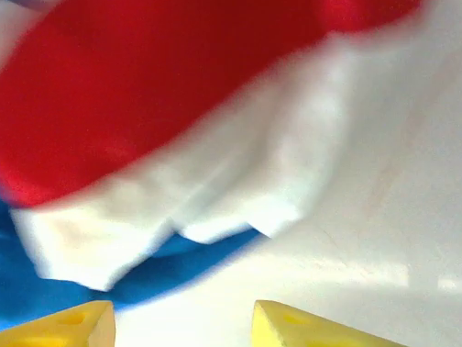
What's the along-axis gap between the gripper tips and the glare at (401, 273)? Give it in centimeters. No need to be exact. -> 4
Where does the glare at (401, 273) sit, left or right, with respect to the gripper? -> right
